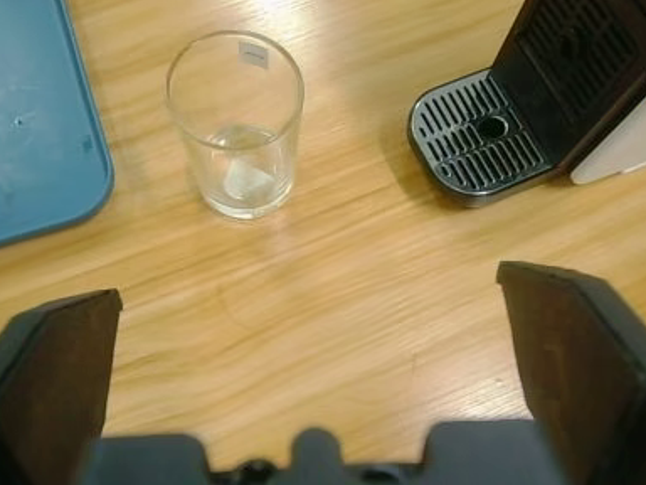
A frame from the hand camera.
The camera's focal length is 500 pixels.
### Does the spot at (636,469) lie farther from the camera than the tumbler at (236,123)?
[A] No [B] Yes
[A]

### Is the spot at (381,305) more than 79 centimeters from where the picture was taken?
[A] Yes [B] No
[B]

